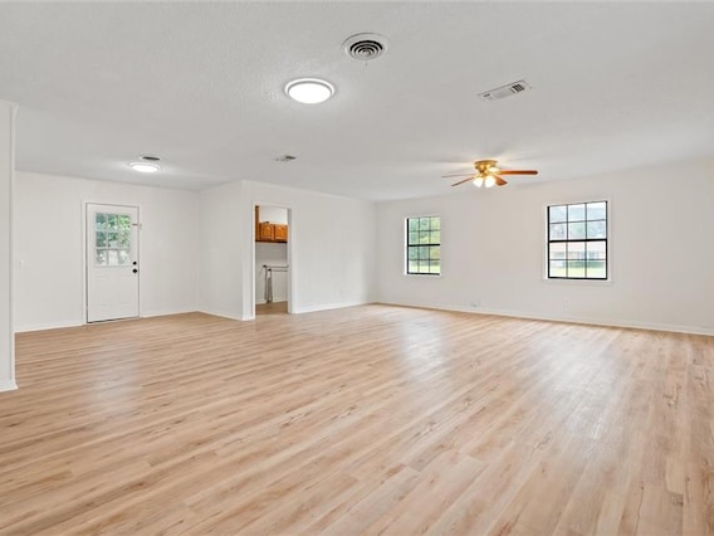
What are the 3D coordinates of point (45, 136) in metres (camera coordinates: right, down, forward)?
(-3.43, -1.45, 4.14)

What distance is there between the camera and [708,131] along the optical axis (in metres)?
4.36

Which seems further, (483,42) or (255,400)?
(255,400)

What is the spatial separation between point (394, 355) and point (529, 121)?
9.21 ft

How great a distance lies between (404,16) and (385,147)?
2.62 m

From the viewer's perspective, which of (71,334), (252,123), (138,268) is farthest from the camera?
(138,268)

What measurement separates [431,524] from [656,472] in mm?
1312

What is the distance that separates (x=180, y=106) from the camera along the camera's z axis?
11.2 ft

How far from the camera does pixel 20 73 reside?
2741 millimetres

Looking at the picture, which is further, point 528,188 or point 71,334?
point 528,188

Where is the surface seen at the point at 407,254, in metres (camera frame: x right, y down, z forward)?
(1.18, -0.31, 9.18)

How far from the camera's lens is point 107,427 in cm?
250

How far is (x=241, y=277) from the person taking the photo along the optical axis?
6.85m

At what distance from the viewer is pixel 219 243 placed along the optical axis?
24.1 ft

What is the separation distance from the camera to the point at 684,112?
3782 millimetres

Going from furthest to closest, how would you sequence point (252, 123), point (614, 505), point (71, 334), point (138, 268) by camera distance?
point (138, 268) → point (71, 334) → point (252, 123) → point (614, 505)

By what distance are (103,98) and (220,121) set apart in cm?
100

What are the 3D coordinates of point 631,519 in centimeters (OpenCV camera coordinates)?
(117, 107, 171)

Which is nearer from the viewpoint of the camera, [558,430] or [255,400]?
[558,430]

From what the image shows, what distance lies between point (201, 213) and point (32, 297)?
3.16 m

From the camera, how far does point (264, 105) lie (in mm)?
3407

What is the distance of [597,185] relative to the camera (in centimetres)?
649

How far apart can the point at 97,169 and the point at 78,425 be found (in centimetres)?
462
